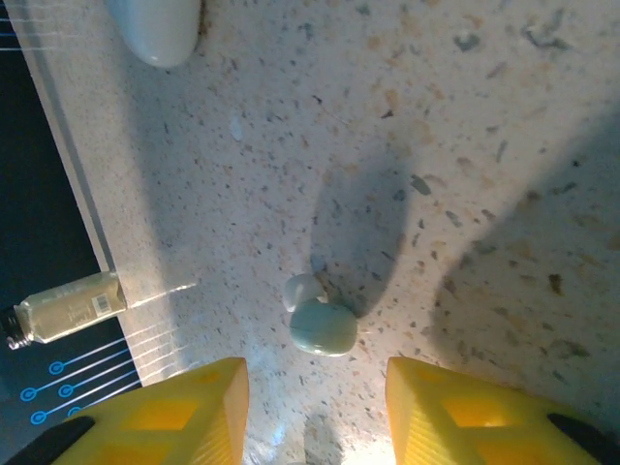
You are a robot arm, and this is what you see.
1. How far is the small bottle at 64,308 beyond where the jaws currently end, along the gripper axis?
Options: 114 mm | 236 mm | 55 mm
236 mm
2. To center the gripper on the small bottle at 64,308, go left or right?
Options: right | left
left
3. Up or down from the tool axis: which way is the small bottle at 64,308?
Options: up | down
down
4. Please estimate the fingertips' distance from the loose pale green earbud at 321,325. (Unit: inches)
0.5 in
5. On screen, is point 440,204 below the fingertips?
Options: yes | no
no
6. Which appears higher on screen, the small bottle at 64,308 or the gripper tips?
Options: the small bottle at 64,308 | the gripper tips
the small bottle at 64,308
